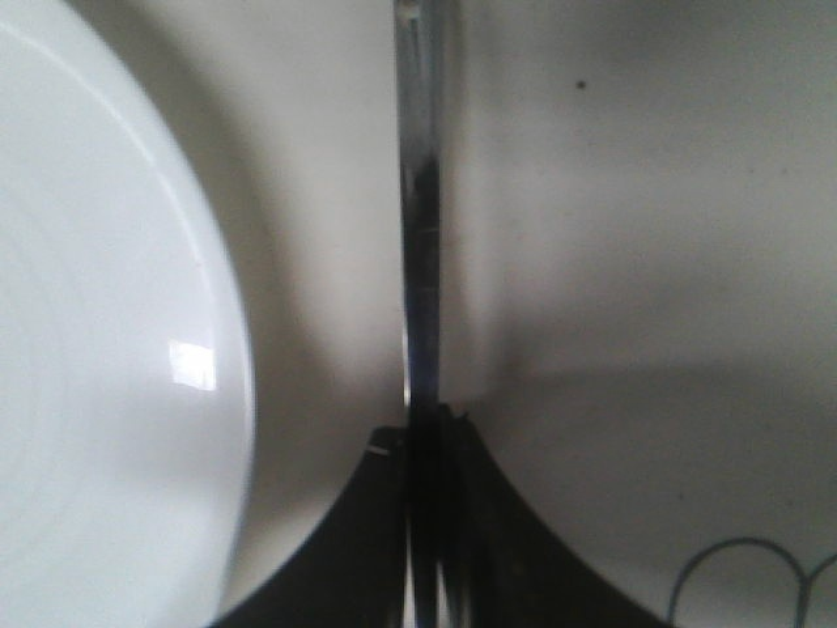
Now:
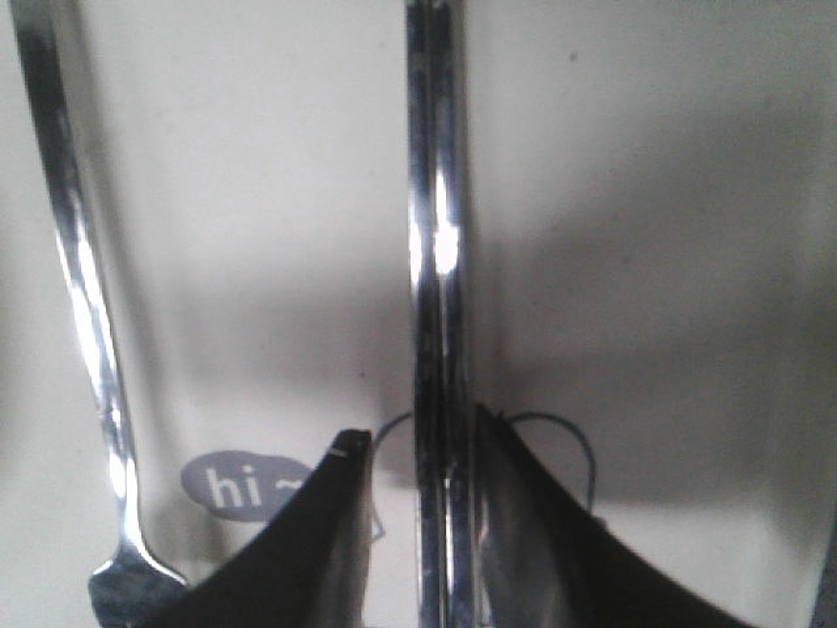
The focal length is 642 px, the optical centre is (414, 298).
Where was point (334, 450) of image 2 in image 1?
on the gripper
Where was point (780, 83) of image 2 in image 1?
out of view
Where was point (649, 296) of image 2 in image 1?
out of view
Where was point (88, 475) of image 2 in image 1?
hidden
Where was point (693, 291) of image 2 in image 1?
out of view
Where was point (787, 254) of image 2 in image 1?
out of view
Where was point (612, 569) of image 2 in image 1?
on the gripper
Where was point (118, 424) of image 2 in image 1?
hidden
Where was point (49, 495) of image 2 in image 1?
hidden
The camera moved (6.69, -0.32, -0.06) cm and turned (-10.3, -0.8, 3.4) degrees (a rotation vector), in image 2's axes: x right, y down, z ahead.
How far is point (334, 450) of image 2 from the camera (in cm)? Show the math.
Same point in image 1: it moves with the camera, so can't triangulate
Depth by eye ≈ 10.3 cm
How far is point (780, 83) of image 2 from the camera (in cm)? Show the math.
Same point in image 1: out of view, so can't triangulate
Depth by eye ≈ 10.6 cm
